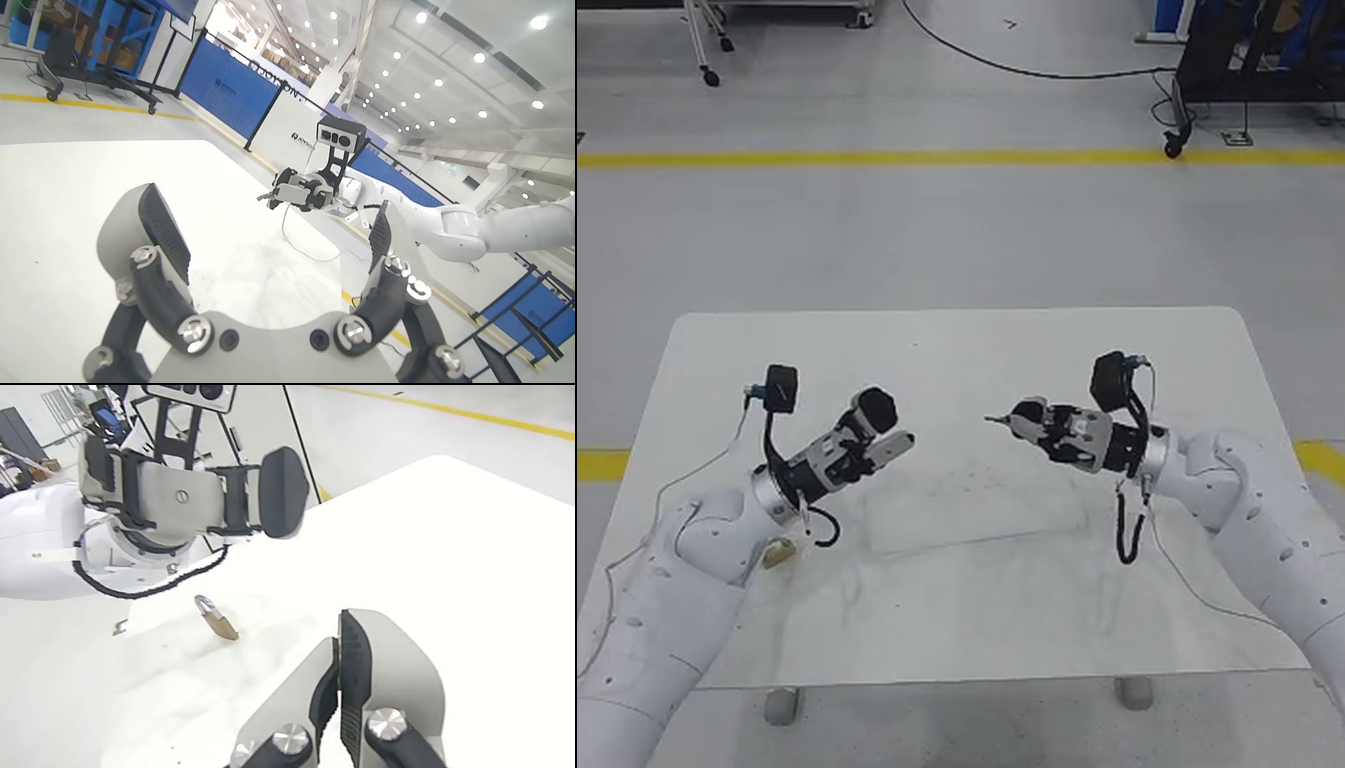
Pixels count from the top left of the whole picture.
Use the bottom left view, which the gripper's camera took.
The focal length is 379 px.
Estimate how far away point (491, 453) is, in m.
2.510
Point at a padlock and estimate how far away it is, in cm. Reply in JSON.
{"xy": [216, 619], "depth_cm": 44.7}
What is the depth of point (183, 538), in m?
0.271
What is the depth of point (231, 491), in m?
0.262
